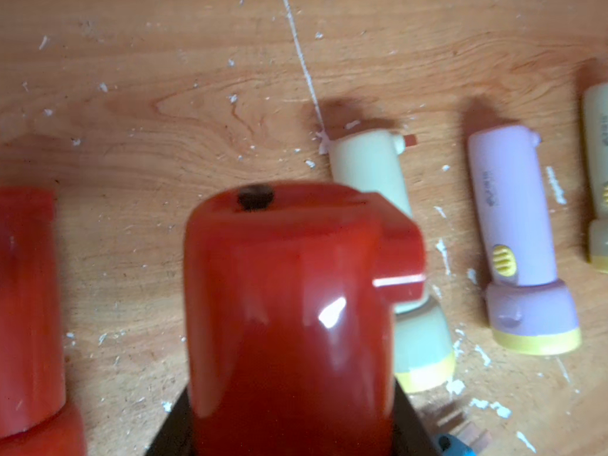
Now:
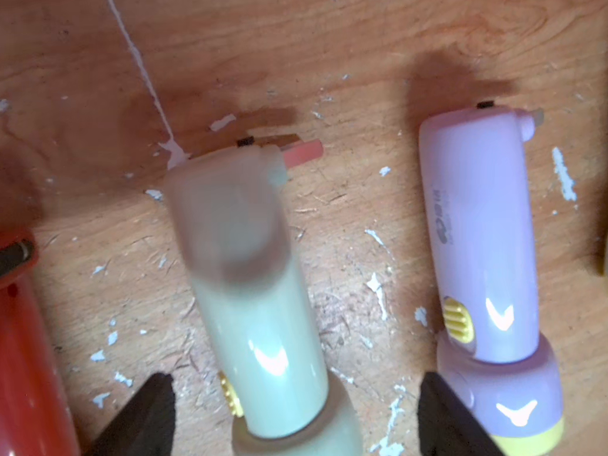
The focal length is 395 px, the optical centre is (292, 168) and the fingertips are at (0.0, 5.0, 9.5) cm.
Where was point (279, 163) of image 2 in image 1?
[401, 139]
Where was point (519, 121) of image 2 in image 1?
[530, 133]
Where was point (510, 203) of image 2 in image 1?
[531, 182]
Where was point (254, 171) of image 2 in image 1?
[389, 140]
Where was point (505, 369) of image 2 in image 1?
[538, 288]
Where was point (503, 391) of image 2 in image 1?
[539, 303]
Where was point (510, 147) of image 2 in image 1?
[527, 148]
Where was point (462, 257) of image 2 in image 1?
[505, 214]
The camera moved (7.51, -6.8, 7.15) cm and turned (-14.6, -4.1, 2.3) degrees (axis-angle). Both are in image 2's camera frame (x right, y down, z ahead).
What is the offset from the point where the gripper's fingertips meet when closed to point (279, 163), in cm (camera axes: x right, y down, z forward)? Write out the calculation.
In image 1: (401, 139)
Lens distortion: small
Without the rotation = (401, 139) rotated by (14.6, 4.1, -2.3) degrees = (436, 26)
Parallax in x = 436 - 279 = 157 px
Pixels from centre = 436 - 292 = 144 px
Depth = (focal length · move right - pixels from centre · move ahead) / parallax = (395 · 7.51 - 144 · 7.15) / 157 = (2966.45 - 1029.6) / 157 = 1936.85 / 157 = 12.3 cm
Right of the camera = (x - centre x) · depth / focal length = (279 - 292) · 12.3 / 395 = -0.4 cm
Down from the camera = (y - centre y) · depth / focal length = (163 - 168) · 12.3 / 395 = -0.2 cm
Offset = (right, down, depth) - fingertips = (-0.4, -0.2, 12.3) - (0.0, 5.0, 9.5) = (-0.4, -5.2, 2.8) cm
Between the fingers? no
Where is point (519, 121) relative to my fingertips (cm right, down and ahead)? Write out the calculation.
In image 1: (530, 133)
Lens distortion: small
Without the rotation = (530, 133) rotated by (14.6, 4.1, -2.3) degrees = (583, 11)
Parallax in y = 11 - 121 = -110 px
Pixels from centre = 11 - 168 = -157 px
Depth = (focal length · move down - pixels from centre · move ahead) / parallax = (395 · (-6.8) - (-157) · 7.15) / (-110) = (-2686 - (-1122.55)) / (-110) = -1563.45 / (-110) = 14.2 cm
Right of the camera = (x - centre x) · depth / focal length = (519 - 292) · 14.2 / 395 = 8.2 cm
Down from the camera = (y - centre y) · depth / focal length = (121 - 168) · 14.2 / 395 = -1.7 cm
Offset = (right, down, depth) - fingertips = (8.2, -1.7, 14.2) - (0.0, 5.0, 9.5) = (8.2, -6.7, 4.7) cm
Between the fingers? no
